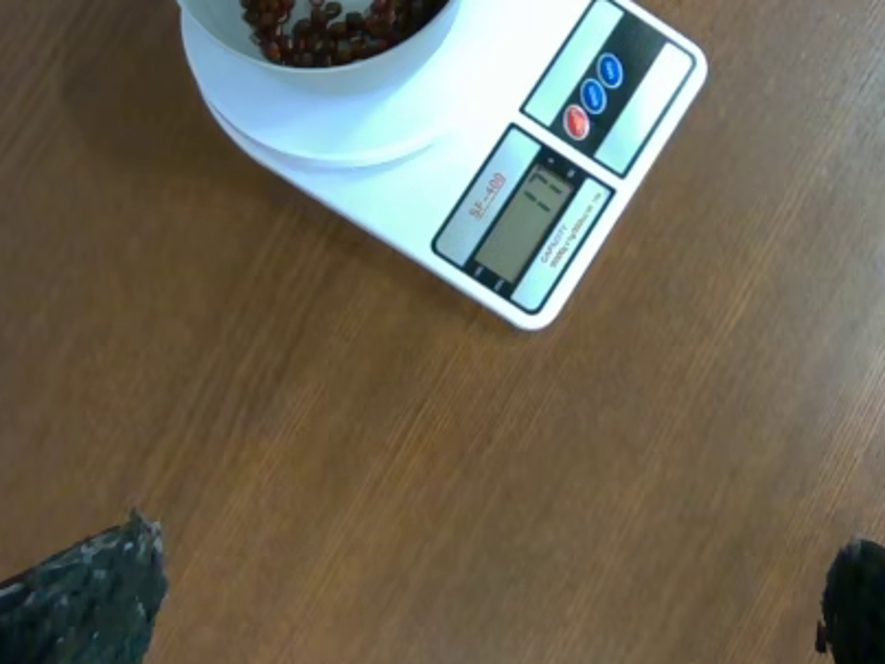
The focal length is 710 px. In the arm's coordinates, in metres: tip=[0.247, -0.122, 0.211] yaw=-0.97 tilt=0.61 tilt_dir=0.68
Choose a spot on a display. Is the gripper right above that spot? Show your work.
Display: at (544, 191)
Where the gripper would land: (527, 476)
Gap right in the picture ≈ 0.007 m
Gap up in the picture ≈ 0.124 m
Picture right, in the arm's axes = (cos(yaw), sin(yaw)) = (cos(-0.97), sin(-0.97)) = (0.565, -0.825)
Picture up, in the arm's axes = (-sin(yaw), cos(yaw)) = (0.825, 0.565)
Move = gap right × picture right + gap up × picture up = 0.007 × (0.565, -0.825) + 0.124 × (0.825, 0.565) = (0.106, 0.064) m
Goal = tip + move = (0.247, -0.122) + (0.106, 0.064) = (0.353, -0.058) m
Distance to move = √(0.106² + 0.064²) = 0.124 m
Lined up (within 0.02 m)? 0.124 ≥ 0.02, so no
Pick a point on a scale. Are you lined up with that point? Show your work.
Scale: at (483, 163)
Where the gripper would land: (527, 476)
Gap right in the picture ≈ -0.020 m
Gap up in the picture ≈ 0.135 m
Picture right, in the arm's axes = (cos(yaw), sin(yaw)) = (cos(-0.97), sin(-0.97)) = (0.565, -0.825)
Picture up, in the arm's axes = (-sin(yaw), cos(yaw)) = (0.825, 0.565)
Move = gap right × picture right + gap up × picture up = -0.020 × (0.565, -0.825) + 0.135 × (0.825, 0.565) = (0.100, 0.093) m
Goal = tip + move = (0.247, -0.122) + (0.100, 0.093) = (0.347, -0.029) m
Distance to move = √(0.100² + 0.093²) = 0.137 m
Lined up (within 0.02 m)? 0.137 ≥ 0.02, so no
